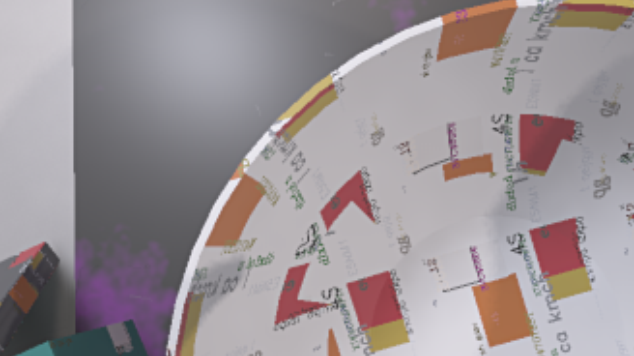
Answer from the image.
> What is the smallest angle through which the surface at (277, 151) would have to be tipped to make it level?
87 degrees
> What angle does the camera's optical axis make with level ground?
80 degrees
